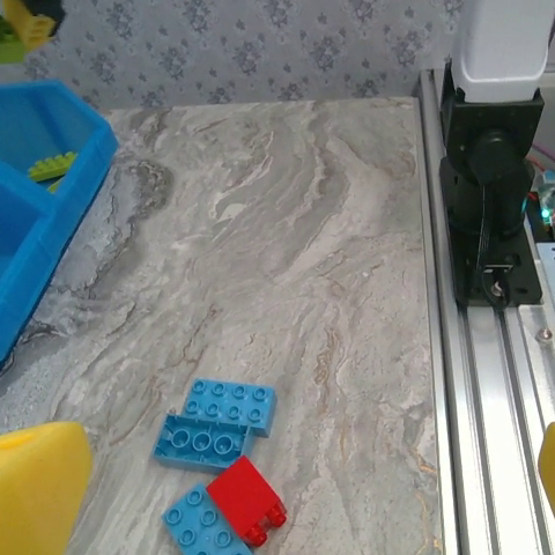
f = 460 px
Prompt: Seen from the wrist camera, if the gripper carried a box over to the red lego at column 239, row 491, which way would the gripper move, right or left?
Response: Left

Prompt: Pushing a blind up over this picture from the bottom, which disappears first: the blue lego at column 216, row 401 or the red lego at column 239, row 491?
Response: The red lego

